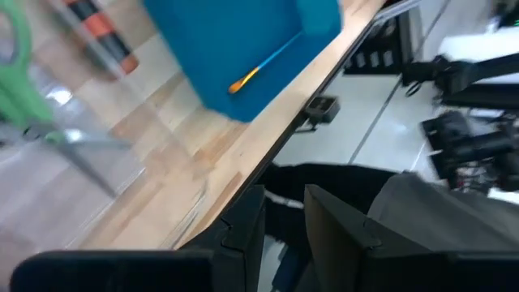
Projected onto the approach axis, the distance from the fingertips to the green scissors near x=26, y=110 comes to 9.6 centimeters.
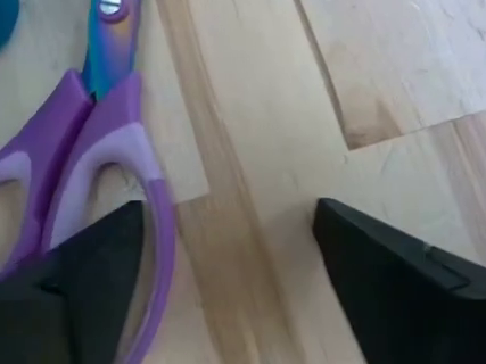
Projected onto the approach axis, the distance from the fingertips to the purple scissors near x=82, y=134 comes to 1.1 centimeters.
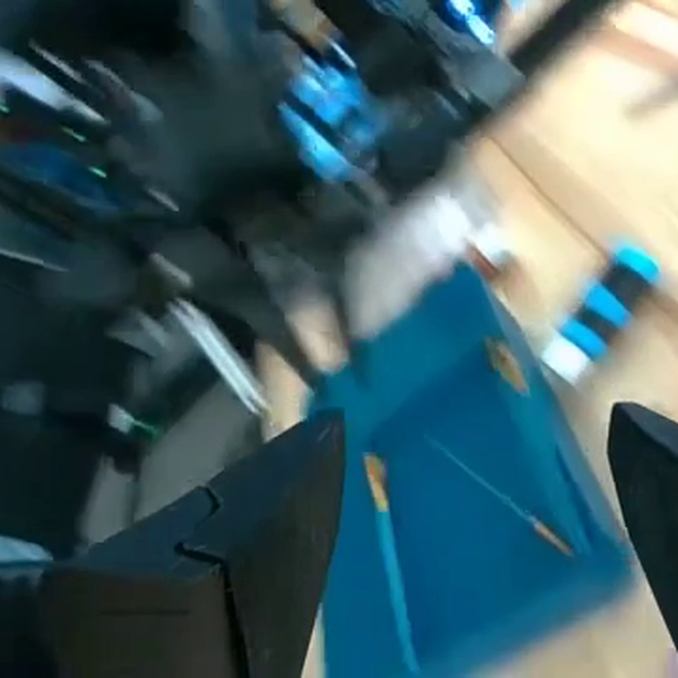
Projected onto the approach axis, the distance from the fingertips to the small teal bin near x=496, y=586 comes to 20.6 centimeters.
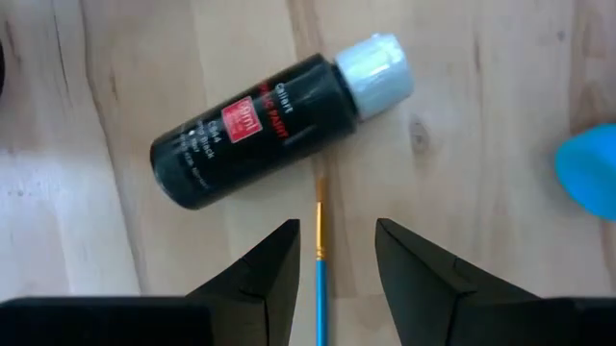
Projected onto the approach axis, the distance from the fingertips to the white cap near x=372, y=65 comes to 1.7 centimeters.
